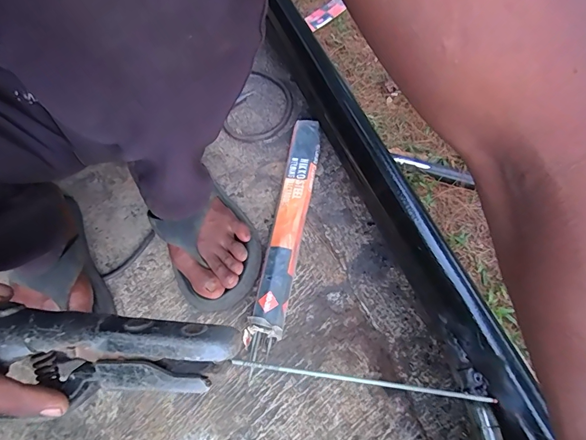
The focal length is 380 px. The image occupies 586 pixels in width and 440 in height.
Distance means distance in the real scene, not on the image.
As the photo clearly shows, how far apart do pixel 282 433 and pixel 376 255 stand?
0.739 feet

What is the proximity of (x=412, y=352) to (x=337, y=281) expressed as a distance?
114 mm

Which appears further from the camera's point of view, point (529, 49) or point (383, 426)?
point (383, 426)

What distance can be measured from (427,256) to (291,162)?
221 millimetres

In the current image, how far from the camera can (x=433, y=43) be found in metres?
0.131

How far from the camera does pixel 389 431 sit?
1.268ft

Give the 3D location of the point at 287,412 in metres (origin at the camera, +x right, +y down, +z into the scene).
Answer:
(-0.006, 0.204, 0.400)

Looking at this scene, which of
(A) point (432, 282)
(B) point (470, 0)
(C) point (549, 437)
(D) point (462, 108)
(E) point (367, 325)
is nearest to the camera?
(B) point (470, 0)

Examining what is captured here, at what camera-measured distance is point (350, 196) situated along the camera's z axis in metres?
0.513

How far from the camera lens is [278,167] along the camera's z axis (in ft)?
1.780

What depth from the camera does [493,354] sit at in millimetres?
328

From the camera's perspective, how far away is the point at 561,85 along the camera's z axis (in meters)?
0.135

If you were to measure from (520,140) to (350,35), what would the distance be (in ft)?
4.654

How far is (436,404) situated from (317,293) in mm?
170

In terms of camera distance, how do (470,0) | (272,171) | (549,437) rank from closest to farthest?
(470,0), (549,437), (272,171)

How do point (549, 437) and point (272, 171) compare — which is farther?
point (272, 171)

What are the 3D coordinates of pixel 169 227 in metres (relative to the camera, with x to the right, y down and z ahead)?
(-0.142, 0.008, 0.432)

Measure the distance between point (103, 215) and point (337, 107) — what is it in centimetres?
35.3

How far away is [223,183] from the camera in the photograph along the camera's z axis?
1.778 ft

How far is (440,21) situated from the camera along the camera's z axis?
0.127 m

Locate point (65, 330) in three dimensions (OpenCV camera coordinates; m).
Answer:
(-0.129, 0.062, 0.214)

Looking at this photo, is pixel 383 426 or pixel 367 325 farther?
pixel 367 325

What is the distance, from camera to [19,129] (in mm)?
343
